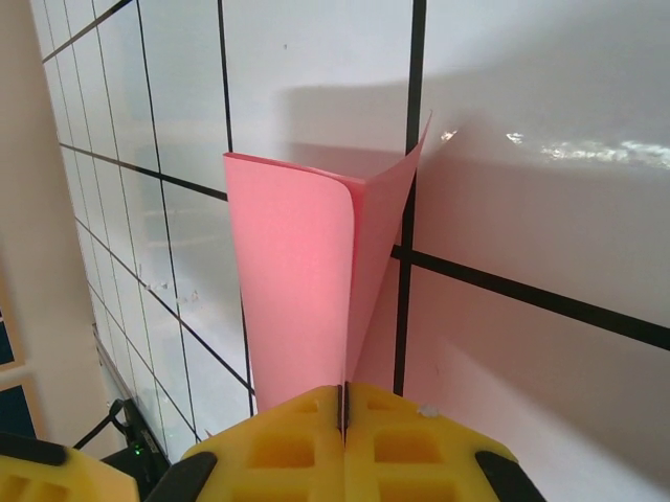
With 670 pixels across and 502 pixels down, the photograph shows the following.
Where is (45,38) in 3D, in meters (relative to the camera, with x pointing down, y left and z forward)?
(-0.249, 0.331, 0.469)

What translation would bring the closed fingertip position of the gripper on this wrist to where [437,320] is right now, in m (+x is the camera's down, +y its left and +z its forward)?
(-0.017, -0.025, 0.016)

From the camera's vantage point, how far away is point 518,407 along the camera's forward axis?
95mm

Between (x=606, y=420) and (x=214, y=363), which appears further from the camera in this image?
(x=214, y=363)

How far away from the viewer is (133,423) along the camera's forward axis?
496 mm

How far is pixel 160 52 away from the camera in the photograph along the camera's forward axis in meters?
0.216

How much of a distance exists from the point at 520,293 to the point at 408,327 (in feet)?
0.120

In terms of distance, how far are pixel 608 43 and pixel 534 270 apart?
0.042 metres

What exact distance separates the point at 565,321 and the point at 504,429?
3.4 cm

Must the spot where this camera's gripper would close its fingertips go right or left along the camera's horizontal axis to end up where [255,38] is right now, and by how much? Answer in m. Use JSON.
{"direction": "left", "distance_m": 0.030}

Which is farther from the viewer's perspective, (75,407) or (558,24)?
(75,407)

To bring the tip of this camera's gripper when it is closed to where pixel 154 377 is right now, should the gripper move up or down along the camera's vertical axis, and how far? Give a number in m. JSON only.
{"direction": "down", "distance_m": 0.083}

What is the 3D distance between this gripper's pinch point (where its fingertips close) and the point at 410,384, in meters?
0.035

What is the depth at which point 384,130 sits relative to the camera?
109mm

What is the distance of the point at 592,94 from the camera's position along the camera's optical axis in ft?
0.233

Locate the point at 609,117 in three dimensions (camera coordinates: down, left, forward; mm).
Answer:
(-23, -47, 70)

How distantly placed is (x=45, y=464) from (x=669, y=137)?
0.594 ft

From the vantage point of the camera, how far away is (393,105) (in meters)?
0.105

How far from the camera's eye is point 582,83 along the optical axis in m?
0.072

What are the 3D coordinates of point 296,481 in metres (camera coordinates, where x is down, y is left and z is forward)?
(0.031, 0.005, 0.056)

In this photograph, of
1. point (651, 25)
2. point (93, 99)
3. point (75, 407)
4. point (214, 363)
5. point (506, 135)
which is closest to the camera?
point (651, 25)

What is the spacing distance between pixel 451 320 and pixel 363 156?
5.1 cm

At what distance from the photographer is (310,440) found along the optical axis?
0.068m

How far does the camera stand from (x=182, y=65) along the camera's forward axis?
198 millimetres

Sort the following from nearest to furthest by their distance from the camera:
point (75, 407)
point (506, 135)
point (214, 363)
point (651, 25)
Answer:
point (651, 25)
point (506, 135)
point (214, 363)
point (75, 407)

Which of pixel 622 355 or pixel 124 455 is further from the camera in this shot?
pixel 124 455
